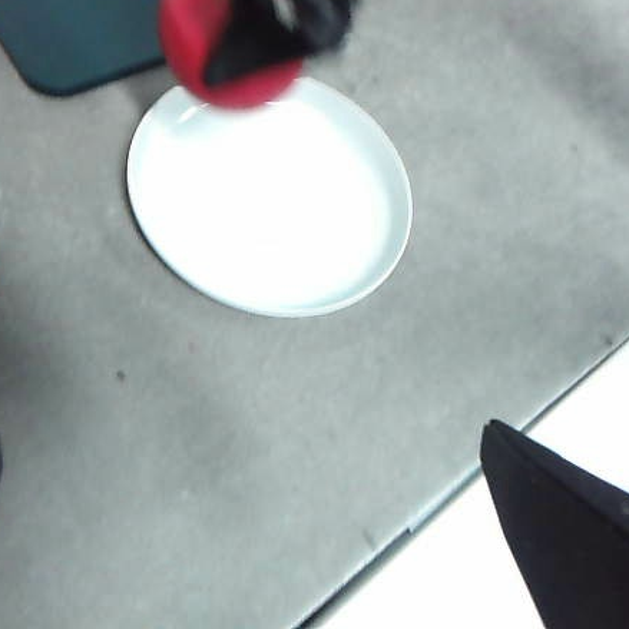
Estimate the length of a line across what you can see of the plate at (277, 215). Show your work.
Physical size ≈ 18.6 cm
Edges: (132, 210), (411, 189)
Size in pixels = √((411 - 132)² + (210 - 189)²) = 280 px
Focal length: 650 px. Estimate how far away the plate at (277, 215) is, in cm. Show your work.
Depth = focal length · physical size / size in pixels = 650 · 18.6 / 280 = 43.2 cm
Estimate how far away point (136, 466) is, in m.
0.341
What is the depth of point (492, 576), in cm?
35.5
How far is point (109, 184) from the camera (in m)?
0.413
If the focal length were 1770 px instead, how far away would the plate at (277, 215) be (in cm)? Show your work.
Depth = focal length · physical size / size in pixels = 1770 · 18.6 / 280 = 117.6 cm
